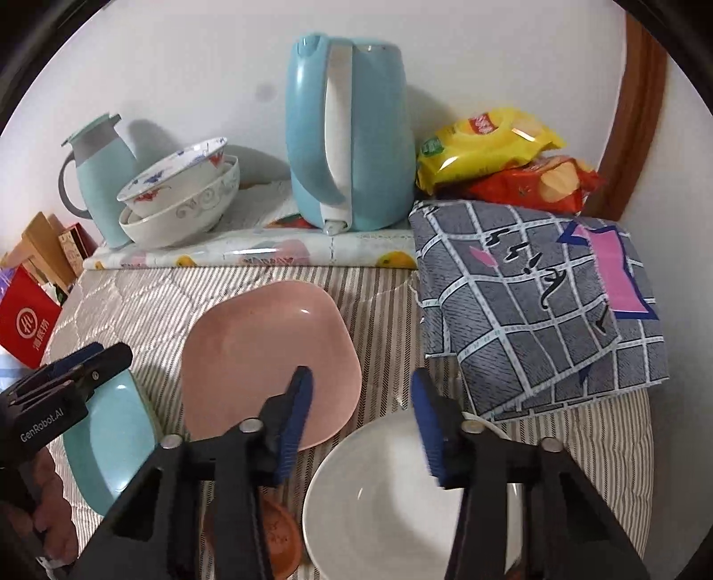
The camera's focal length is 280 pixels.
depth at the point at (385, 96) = 193 mm
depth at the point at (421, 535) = 128 mm
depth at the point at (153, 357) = 225 mm
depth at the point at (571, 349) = 171 mm
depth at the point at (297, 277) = 270 mm
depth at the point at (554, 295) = 190 mm
